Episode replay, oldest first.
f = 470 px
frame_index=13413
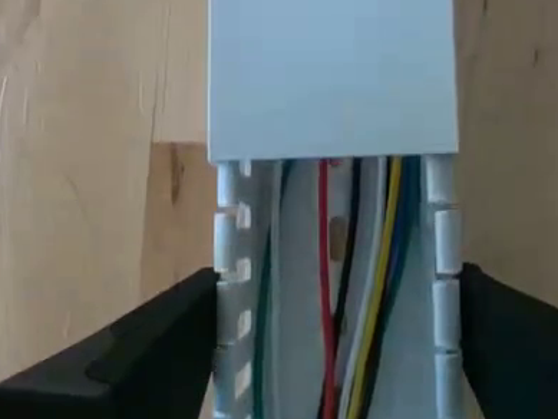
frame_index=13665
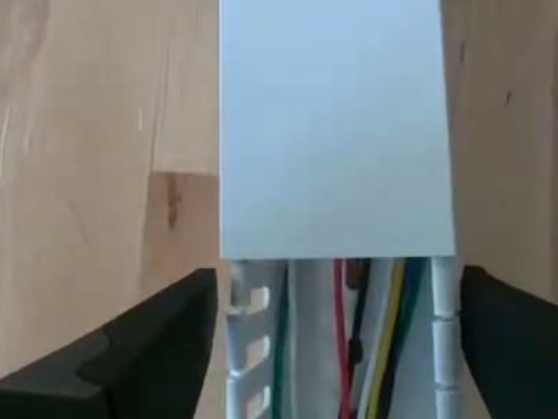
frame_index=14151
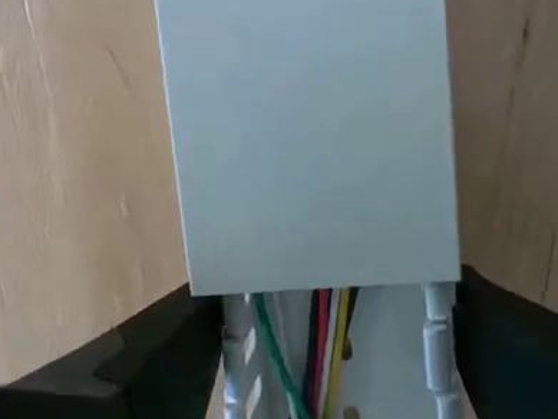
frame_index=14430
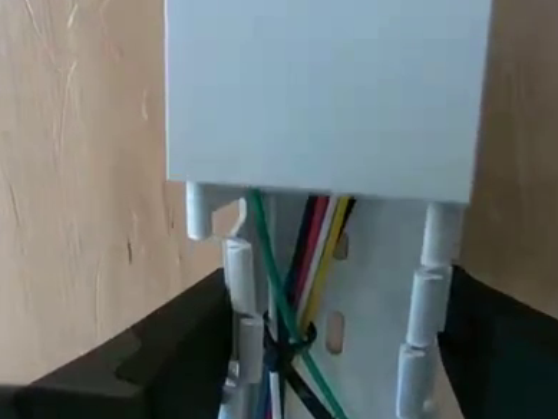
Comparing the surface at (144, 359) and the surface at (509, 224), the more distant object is the surface at (509, 224).
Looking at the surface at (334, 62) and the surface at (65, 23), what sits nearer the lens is the surface at (334, 62).
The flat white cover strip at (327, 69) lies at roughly 6.9 cm from the camera.
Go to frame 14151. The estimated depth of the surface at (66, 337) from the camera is 16.7 cm.
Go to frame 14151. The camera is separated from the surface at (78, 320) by 16.5 cm.
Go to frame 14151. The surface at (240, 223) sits 8.5 cm from the camera.
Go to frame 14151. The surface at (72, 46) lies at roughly 15.2 cm from the camera.
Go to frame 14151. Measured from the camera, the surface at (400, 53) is 7.9 cm away.
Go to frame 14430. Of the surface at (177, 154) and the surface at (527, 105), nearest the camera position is the surface at (177, 154).
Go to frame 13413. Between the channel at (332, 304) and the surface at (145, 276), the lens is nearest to the channel at (332, 304).
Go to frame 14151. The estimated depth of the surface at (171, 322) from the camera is 7.7 cm.
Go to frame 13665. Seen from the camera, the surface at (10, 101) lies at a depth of 17.1 cm.
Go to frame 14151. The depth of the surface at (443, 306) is 9.5 cm.
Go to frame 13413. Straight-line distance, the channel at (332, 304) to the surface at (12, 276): 11.1 cm.
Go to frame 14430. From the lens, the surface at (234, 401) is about 9.5 cm away.
